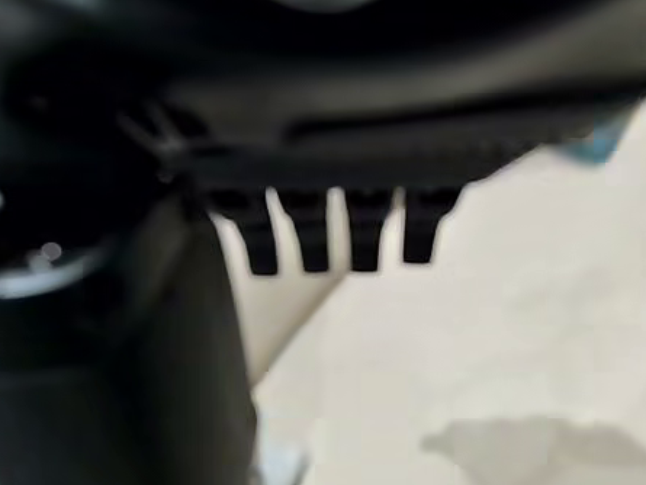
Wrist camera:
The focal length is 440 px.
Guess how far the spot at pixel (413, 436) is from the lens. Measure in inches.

roughly 12.4 in

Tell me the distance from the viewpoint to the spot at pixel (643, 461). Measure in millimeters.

roughly 229 mm

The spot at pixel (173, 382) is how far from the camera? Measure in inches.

roughly 2.9 in

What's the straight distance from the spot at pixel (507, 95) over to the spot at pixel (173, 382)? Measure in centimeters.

roughly 6.6 cm

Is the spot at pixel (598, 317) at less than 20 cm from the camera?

no

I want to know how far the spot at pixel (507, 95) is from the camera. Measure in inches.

roughly 2.3 in

